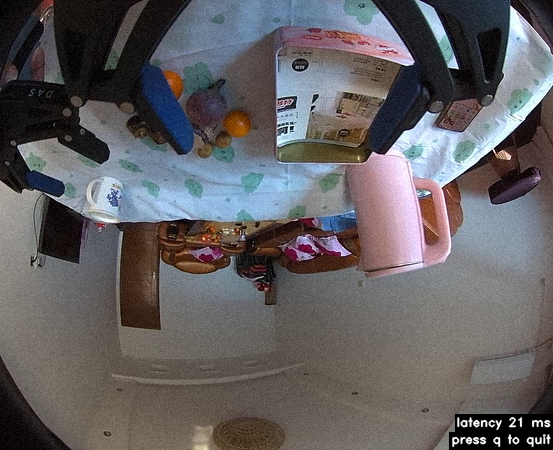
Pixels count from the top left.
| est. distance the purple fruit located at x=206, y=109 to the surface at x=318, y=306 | 3.72 metres |
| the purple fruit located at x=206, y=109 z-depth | 0.21 metres |
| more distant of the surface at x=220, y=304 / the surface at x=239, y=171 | The surface at x=220, y=304 |
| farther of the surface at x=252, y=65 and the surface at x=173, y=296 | The surface at x=173, y=296 |
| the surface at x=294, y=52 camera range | 0.18 metres |
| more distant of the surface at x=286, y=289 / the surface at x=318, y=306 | The surface at x=286, y=289 |
